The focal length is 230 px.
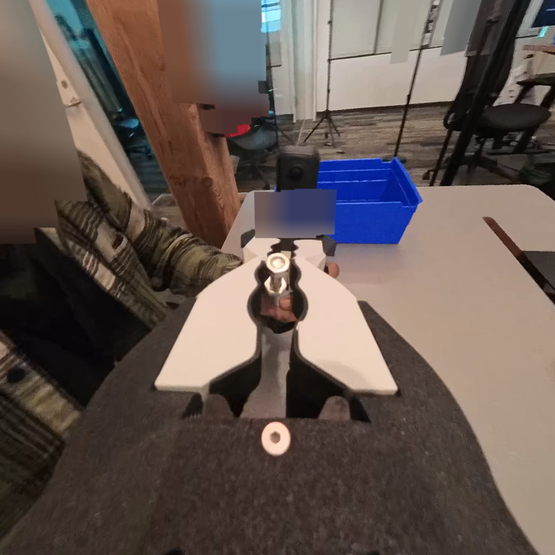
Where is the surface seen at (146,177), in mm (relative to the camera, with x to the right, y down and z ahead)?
(-1659, -1270, 2961)

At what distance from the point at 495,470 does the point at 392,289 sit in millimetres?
245

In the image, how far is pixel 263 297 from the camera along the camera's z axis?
0.259m

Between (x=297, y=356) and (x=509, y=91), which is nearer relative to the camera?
(x=297, y=356)

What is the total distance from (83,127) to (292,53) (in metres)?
3.513

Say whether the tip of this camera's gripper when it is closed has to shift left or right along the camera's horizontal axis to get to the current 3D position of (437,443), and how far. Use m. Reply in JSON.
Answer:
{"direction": "right", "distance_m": 0.036}

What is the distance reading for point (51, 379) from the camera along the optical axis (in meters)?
0.236

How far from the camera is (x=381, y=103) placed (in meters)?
4.162

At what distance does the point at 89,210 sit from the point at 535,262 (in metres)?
0.716

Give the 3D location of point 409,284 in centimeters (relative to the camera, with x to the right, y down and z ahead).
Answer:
(23.4, 1.3, 41.1)

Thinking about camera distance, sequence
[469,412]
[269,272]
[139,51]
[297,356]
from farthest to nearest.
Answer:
1. [139,51]
2. [469,412]
3. [269,272]
4. [297,356]

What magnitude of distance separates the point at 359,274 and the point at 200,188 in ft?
1.945

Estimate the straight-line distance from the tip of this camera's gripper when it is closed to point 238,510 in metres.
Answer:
0.115

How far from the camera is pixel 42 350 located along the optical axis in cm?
23.1

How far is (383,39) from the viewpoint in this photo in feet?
11.895

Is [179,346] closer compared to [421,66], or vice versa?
[179,346]

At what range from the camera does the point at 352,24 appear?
3.555 m

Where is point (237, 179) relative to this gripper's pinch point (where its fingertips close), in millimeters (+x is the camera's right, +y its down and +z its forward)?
(-450, -1085, 2454)

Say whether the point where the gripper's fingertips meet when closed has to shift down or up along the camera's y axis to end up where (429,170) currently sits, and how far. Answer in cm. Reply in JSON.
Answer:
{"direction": "up", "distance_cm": 109.0}

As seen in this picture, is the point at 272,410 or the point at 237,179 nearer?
the point at 272,410

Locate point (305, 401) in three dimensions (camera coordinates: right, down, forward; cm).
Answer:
(3.5, 15.6, 29.4)

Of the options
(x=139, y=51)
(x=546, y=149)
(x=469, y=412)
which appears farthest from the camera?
(x=546, y=149)

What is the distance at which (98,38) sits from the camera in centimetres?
290.0

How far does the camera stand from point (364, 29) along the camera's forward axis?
11.733ft

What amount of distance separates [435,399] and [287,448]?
4.1 cm

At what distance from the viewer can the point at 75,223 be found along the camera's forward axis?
10.41 inches

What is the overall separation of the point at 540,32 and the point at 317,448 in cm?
600.7
